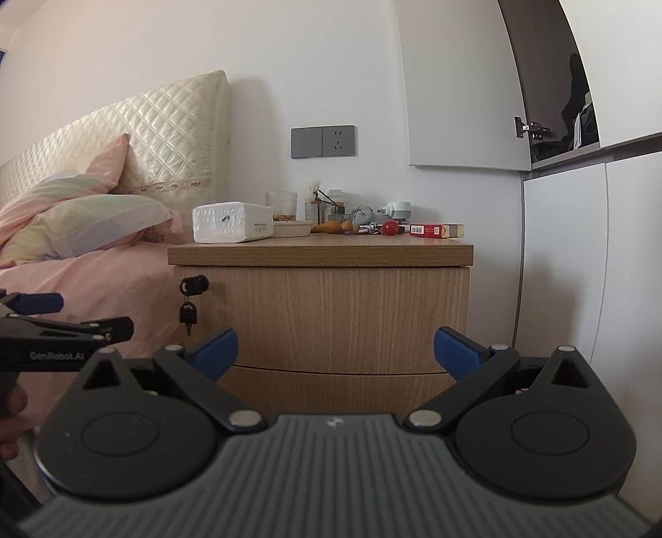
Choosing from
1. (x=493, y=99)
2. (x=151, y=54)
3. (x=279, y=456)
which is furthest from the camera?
(x=151, y=54)

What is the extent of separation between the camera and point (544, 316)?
598 millimetres

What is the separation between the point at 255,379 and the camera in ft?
1.251

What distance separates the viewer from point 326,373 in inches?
14.54

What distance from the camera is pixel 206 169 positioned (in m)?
0.743

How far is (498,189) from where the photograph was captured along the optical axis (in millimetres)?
728

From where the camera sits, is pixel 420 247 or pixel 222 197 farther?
pixel 222 197

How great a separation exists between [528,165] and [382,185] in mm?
414

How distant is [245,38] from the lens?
781 millimetres

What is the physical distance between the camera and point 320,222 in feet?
2.547

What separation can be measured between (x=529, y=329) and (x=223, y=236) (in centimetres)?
74.0

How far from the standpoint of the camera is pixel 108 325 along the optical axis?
0.173 m

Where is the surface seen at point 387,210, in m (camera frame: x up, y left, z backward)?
(0.119, -0.127, -0.751)

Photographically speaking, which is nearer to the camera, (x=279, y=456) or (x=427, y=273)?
(x=279, y=456)

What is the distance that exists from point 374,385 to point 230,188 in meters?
0.707

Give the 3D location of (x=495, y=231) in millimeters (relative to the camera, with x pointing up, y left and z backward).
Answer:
(73, -428, -743)

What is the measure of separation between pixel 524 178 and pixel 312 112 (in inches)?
24.20

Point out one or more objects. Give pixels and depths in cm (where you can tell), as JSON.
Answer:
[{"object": "glass", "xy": [281, 204]}, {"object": "white tissue pack", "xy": [232, 221], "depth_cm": 42.8}, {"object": "wooden nightstand", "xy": [323, 306], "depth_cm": 35.7}, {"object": "hanging key", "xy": [188, 311], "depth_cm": 37.1}, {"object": "red box", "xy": [435, 230], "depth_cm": 47.4}, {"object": "red ball", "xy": [390, 228], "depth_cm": 57.3}]
